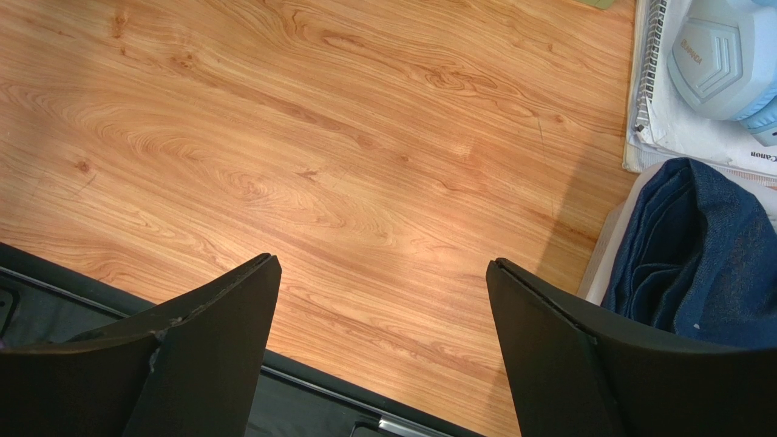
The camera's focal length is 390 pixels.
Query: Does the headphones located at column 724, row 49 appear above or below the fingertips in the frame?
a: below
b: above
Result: b
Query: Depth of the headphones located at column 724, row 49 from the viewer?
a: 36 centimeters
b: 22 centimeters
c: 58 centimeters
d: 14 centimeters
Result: a
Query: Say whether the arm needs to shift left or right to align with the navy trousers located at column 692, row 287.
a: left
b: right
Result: b
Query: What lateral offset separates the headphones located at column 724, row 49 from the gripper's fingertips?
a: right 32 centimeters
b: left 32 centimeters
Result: a
